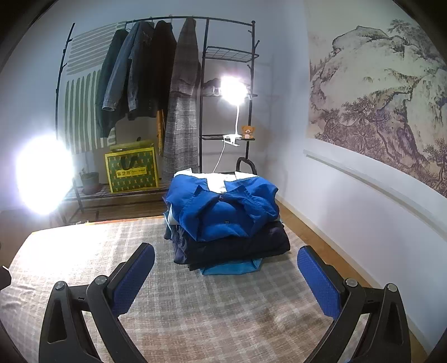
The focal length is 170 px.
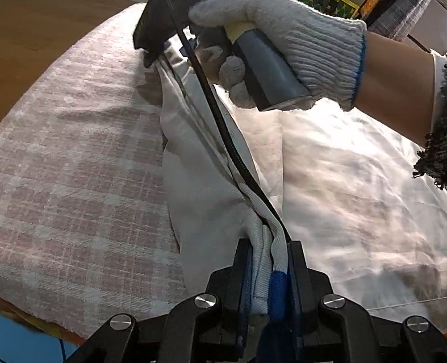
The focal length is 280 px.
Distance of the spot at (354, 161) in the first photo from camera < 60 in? Yes
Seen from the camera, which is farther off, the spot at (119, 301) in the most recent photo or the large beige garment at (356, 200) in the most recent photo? The large beige garment at (356, 200) in the most recent photo
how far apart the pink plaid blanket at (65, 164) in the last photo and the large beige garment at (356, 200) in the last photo 11.9 in
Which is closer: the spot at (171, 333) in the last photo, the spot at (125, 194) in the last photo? The spot at (171, 333) in the last photo
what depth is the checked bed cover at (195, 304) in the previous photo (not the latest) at 12.3 in
